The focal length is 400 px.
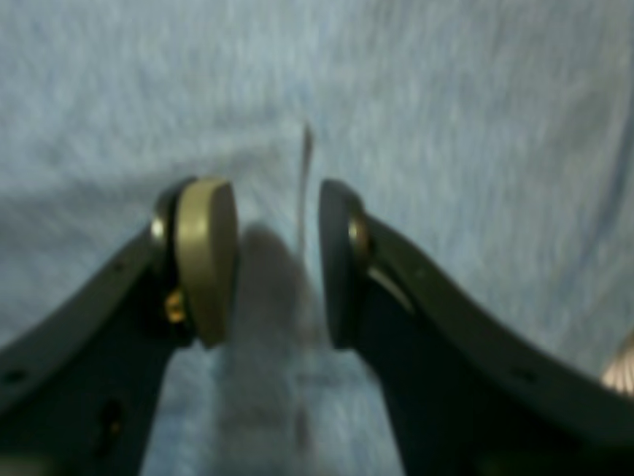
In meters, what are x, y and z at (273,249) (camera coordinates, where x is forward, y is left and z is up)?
(0.140, 0.016, -0.004)

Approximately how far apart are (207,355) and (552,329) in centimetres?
12.7

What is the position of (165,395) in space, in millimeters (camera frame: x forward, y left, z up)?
(127, 50, -52)

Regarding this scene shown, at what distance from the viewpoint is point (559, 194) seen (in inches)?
6.38

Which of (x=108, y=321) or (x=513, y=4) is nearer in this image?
(x=108, y=321)

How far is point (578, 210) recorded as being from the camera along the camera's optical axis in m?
0.16

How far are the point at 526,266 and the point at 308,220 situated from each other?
8.4 centimetres

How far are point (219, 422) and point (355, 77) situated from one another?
5.16 inches

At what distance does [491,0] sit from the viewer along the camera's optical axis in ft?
0.54

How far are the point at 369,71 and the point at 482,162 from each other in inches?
2.14

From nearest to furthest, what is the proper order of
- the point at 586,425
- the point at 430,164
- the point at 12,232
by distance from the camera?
the point at 586,425 < the point at 12,232 < the point at 430,164

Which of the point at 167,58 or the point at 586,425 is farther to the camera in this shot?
the point at 167,58

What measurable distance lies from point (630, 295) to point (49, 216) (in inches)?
8.45

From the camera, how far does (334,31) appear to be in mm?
150

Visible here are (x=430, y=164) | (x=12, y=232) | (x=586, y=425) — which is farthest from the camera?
(x=430, y=164)

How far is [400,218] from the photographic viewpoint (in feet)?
0.49

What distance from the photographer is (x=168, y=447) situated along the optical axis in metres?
0.13

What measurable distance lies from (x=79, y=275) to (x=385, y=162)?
0.374 ft

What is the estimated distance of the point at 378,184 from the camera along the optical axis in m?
0.15

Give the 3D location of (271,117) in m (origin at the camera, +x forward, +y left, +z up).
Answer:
(0.144, 0.017, 0.044)

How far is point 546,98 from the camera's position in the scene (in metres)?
0.16

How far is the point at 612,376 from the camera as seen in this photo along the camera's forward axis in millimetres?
163

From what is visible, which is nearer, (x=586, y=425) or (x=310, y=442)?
(x=586, y=425)
